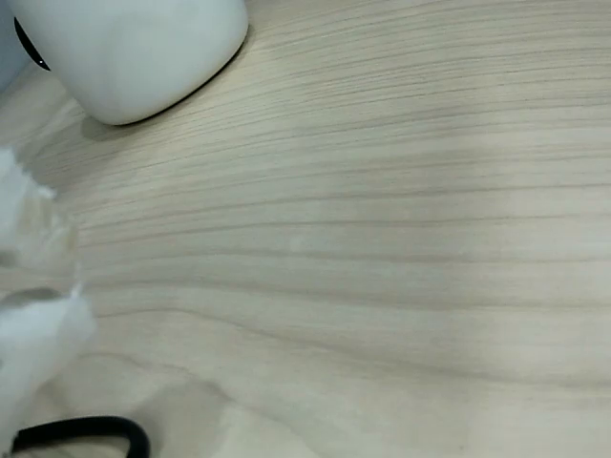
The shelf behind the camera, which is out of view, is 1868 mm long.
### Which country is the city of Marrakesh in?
Marrakesh is in Morocco.

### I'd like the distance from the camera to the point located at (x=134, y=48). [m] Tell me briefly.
Estimated at 0.146 meters.

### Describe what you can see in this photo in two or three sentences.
The photo looks down on a pale surface with a wavy wood grain, most of it empty. A smooth white object with rounded corners is partly in view at the top left. Along the left edge there is something white, ragged and blurry, with a curved black cord-like thing below it.

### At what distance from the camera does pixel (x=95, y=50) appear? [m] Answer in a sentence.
It's about 0.143 meters away.

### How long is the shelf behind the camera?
The shelf behind the camera is 1868 mm long.

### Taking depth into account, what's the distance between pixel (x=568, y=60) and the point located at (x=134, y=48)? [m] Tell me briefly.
Roughly 0.116 meters in a straight line.

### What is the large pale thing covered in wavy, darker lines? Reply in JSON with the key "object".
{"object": "tabletop with a wood-grain look"}

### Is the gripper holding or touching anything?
No object can clearly be seen held in the gripper, though the blurry white material at the left edge is too unclear to be sure about.

